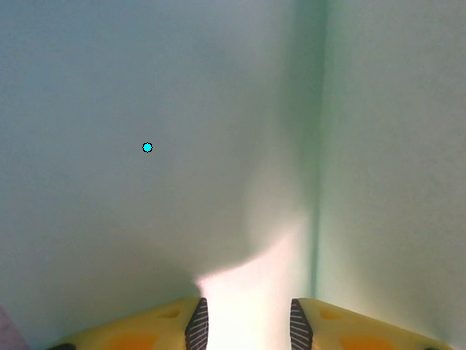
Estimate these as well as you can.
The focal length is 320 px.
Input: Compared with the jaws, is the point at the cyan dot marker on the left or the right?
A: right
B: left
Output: B: left
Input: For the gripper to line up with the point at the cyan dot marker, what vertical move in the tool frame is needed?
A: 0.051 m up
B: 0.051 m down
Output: A: 0.051 m up
